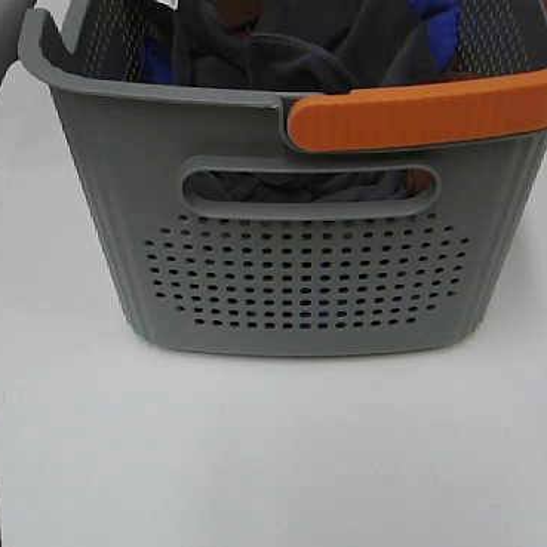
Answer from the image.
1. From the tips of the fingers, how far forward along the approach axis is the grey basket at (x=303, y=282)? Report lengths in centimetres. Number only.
27.4
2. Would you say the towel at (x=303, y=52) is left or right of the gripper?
right
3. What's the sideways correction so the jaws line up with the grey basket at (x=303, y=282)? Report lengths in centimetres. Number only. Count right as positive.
1.4
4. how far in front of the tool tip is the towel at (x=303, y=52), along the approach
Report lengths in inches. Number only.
15.5
